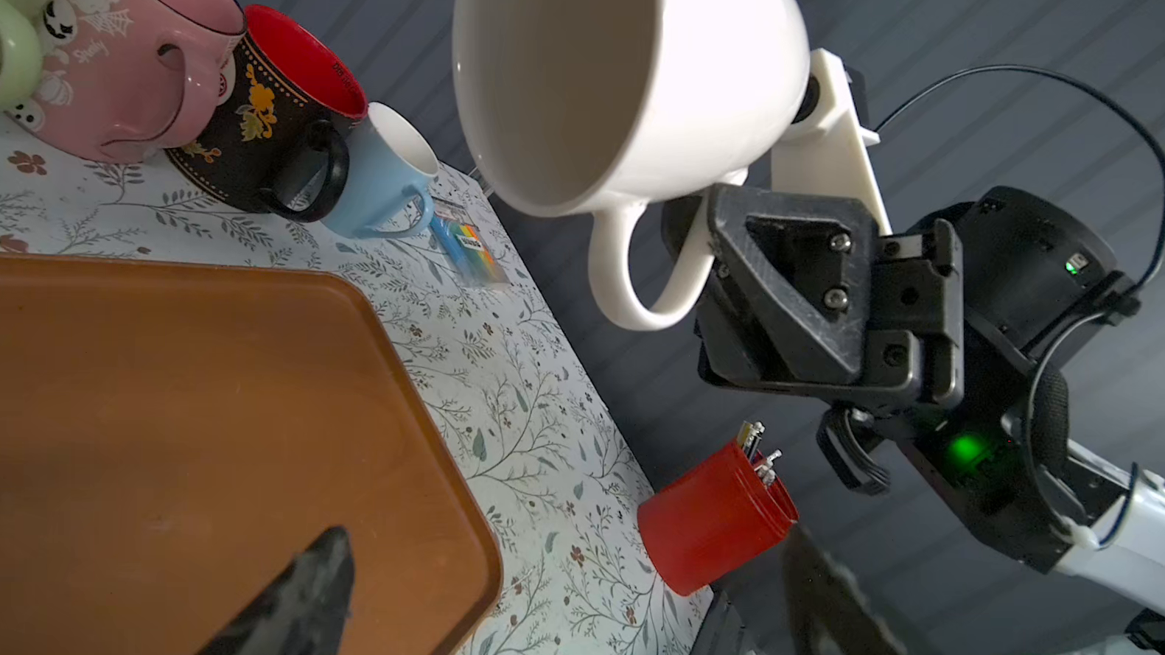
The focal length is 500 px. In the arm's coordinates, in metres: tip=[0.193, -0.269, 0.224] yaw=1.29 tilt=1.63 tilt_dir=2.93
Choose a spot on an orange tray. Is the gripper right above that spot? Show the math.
Orange tray: at (126, 427)
Going straight down, the gripper lands: below the picture
Gap right in the picture ≈ -0.090 m
Gap up in the picture ≈ 0.130 m
Picture right, in the arm's axes = (cos(yaw), sin(yaw)) = (cos(1.29), sin(1.29)) = (0.277, 0.961)
Picture up, in the arm's axes = (-sin(yaw), cos(yaw)) = (-0.961, 0.277)
Move = gap right * picture right + gap up * picture up = -0.090 * (0.277, 0.961) + 0.130 * (-0.961, 0.277) = (-0.150, -0.050) m
New position = tip + move = (0.193, -0.269) + (-0.150, -0.050) = (0.043, -0.319) m
Distance to move = sqrt((-0.150)^2 + (-0.050)^2) = 0.158 m
Lined up (within 0.02 m)? 0.158 >= 0.02, so no
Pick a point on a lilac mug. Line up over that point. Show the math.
Lilac mug: at (141, 28)
Going straight down, the gripper lands: below the picture
Gap right in the picture ≈ -0.227 m
Gap up in the picture ≈ 0.232 m
Picture right, in the arm's axes = (cos(yaw), sin(yaw)) = (cos(1.29), sin(1.29)) = (0.277, 0.961)
Picture up, in the arm's axes = (-sin(yaw), cos(yaw)) = (-0.961, 0.277)
Move = gap right * picture right + gap up * picture up = -0.227 * (0.277, 0.961) + 0.232 * (-0.961, 0.277) = (-0.286, -0.154) m
New position = tip + move = (0.193, -0.269) + (-0.286, -0.154) = (-0.093, -0.423) m
Distance to move = sqrt((-0.286)^2 + (-0.154)^2) = 0.325 m
Lined up before the move (within 0.02 m)? 0.325 >= 0.02, so no
